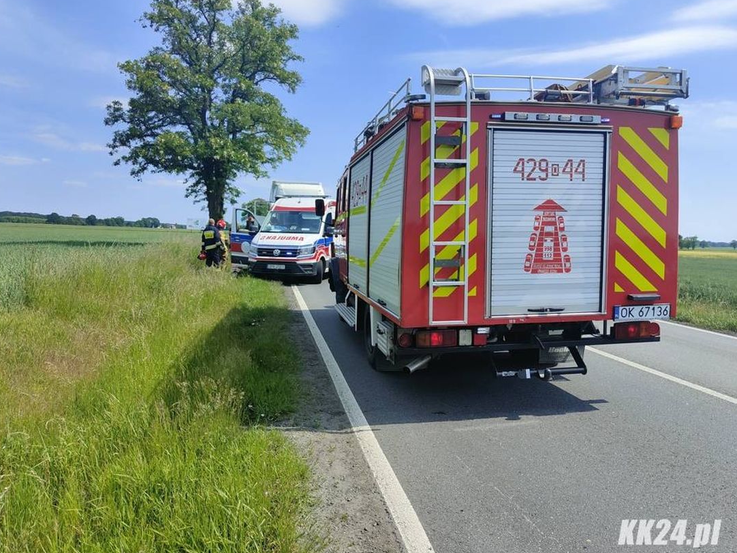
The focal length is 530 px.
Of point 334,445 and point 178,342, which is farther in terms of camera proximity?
point 178,342

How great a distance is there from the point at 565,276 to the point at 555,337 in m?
0.65

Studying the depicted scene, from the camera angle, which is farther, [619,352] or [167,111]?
[167,111]

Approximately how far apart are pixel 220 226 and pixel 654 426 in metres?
22.0

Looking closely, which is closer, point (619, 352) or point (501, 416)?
point (501, 416)

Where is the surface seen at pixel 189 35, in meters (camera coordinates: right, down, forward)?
(-10.64, -14.25, 31.65)

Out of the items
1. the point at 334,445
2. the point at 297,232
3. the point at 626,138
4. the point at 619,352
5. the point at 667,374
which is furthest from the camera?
the point at 297,232

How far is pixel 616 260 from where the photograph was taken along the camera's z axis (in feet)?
17.3

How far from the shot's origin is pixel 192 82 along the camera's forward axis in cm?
3025

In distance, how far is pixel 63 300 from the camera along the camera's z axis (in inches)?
340

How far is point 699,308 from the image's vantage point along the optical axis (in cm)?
1289

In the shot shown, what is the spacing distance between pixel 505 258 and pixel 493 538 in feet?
8.88

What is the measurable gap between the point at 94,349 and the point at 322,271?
36.3ft

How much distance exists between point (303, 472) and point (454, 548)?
3.80 ft

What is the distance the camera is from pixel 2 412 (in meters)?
4.25

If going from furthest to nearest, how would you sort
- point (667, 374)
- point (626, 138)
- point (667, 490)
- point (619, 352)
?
1. point (619, 352)
2. point (667, 374)
3. point (626, 138)
4. point (667, 490)

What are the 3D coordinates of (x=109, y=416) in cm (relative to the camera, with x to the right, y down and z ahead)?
(-206, 111, 421)

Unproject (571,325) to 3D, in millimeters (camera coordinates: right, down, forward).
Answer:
(2072, 501, 5416)

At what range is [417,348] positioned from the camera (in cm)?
510

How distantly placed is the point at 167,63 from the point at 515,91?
29.2m

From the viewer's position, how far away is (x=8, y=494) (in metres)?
3.06

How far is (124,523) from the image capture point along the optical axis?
9.06 feet

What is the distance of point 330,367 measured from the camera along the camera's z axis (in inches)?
270
